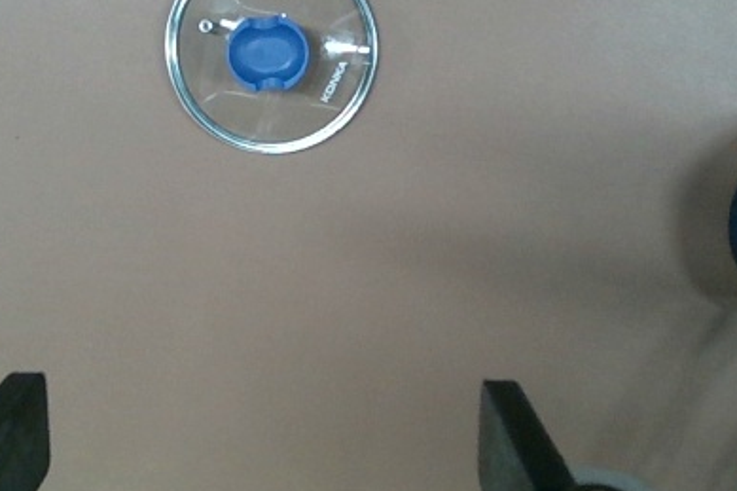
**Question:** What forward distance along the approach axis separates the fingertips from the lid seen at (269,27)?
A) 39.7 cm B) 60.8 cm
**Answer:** A

